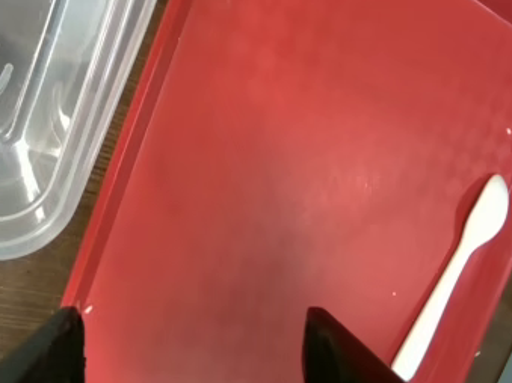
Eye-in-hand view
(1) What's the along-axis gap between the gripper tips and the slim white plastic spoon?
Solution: The remaining forward travel before the fingers are even with the slim white plastic spoon is 21.7 cm.
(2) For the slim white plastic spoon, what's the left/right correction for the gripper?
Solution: To be in line with the slim white plastic spoon, the fingertips should slide 20.4 cm right.
